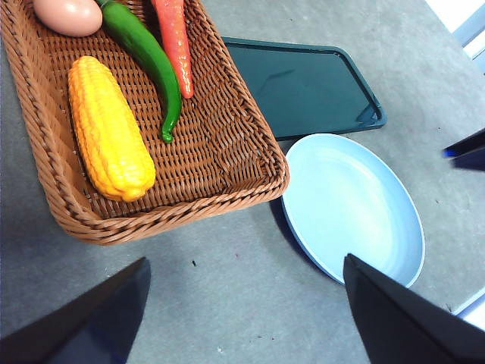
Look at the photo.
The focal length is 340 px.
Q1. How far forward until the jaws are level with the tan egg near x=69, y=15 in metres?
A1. Roughly 0.252 metres ahead of the tips.

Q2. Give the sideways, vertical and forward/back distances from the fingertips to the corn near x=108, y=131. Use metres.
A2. Go 0.108 metres left, 0.015 metres up and 0.157 metres forward.

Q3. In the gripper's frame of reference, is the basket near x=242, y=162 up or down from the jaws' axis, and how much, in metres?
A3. The gripper's vertical error to the basket near x=242, y=162, expressed in its own frame, is 0.030 metres down.

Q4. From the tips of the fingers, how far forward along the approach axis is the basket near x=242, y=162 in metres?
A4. Roughly 0.222 metres ahead of the tips.

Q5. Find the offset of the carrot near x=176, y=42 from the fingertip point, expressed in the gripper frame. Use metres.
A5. 0.077 metres left, 0.082 metres up and 0.287 metres forward to reach the carrot near x=176, y=42.

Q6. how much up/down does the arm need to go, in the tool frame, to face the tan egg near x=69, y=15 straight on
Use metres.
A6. Go 0.104 metres up.

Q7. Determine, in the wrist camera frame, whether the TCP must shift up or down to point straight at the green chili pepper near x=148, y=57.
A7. In the picture, up.

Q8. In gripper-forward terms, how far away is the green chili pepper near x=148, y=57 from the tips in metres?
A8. Around 0.268 metres to go.

